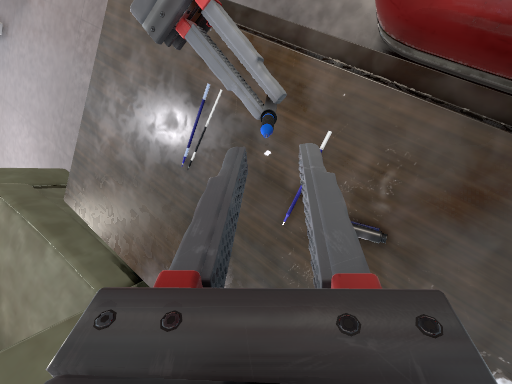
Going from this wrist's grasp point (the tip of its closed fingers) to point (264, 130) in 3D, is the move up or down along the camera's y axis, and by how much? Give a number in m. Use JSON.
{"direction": "up", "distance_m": 0.021}

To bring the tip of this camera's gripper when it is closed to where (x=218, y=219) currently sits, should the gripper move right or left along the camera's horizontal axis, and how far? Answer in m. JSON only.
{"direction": "left", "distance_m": 0.025}

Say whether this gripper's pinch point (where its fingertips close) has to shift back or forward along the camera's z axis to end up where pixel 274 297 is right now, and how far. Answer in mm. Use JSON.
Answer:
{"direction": "back", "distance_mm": 106}

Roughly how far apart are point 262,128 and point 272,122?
0.013 metres

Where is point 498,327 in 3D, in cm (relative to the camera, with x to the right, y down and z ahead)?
(22.5, 12.6, 25.1)

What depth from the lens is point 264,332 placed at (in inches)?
2.13

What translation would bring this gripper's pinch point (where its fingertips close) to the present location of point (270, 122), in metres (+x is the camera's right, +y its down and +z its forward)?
(0.000, -0.028, 0.026)

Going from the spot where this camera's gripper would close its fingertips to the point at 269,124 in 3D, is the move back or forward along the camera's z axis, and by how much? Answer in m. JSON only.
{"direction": "forward", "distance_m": 0.028}

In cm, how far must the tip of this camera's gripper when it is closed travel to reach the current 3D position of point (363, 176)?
16.6

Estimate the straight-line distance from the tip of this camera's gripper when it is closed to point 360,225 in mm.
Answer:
175

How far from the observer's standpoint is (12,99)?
1.526m

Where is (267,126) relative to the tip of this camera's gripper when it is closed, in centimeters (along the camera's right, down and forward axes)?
(-0.3, -2.4, 2.0)

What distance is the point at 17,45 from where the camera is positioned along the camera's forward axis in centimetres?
144.3

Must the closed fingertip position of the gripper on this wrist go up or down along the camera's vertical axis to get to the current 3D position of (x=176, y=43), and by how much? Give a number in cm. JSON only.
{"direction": "up", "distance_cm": 12.5}

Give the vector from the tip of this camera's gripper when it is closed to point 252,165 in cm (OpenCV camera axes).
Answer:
(-1.5, -1.4, 19.1)

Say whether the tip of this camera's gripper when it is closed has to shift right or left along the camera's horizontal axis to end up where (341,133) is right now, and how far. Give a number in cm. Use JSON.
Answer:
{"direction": "right", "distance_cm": 8.5}

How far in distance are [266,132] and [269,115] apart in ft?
0.096

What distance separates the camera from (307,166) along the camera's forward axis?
0.135 meters

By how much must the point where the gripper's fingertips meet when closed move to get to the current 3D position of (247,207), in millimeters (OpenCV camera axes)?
(-22, 42, 201)
